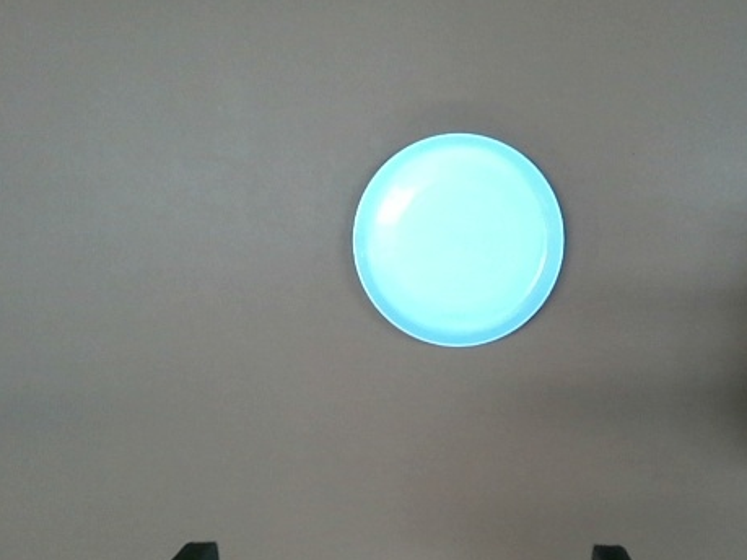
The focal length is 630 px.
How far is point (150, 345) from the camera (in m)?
0.599
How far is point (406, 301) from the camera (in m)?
0.575
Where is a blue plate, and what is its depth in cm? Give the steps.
Position in the image: (459, 238)
Edges: (458, 134), (458, 345)
Size in the image = 345 - 134 = 211 px
Real size ≈ 18.5 cm
Depth = focal length · real size / size in the image = 630 · 18.5 / 211 = 55.2 cm
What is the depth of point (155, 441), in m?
0.616
